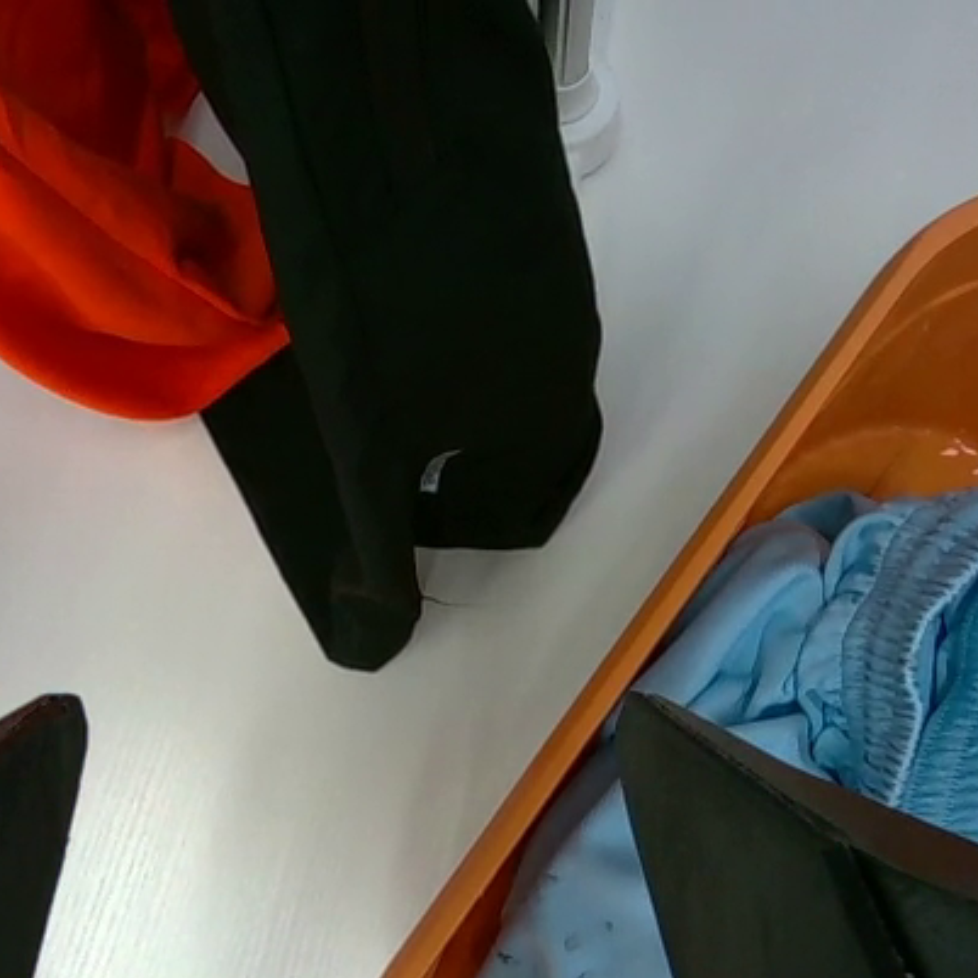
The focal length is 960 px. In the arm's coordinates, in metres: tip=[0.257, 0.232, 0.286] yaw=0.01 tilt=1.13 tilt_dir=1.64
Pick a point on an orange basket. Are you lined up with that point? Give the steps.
Orange basket: pixel (971, 371)
Going straight down, the gripper lands at: (437, 798)
Gap right in the picture ≈ 0.208 m
Gap up in the picture ≈ 0.151 m
Picture right, in the arm's axes = (cos(yaw), sin(yaw)) = (cos(0.01), sin(0.01)) = (1.000, 0.010)
Picture up, in the arm's axes = (-sin(yaw), cos(yaw)) = (-0.010, 1.000)
Move = gap right × picture right + gap up × picture up = 0.208 × (1.000, 0.010) + 0.151 × (-0.010, 1.000) = (0.206, 0.153) m
New position = tip + move = (0.257, 0.232) + (0.206, 0.153) = (0.463, 0.385) m
Length of the move = √(0.206² + 0.153²) = 0.257 m
Lined up (within 0.02 m)? 0.257 ≥ 0.02, so no
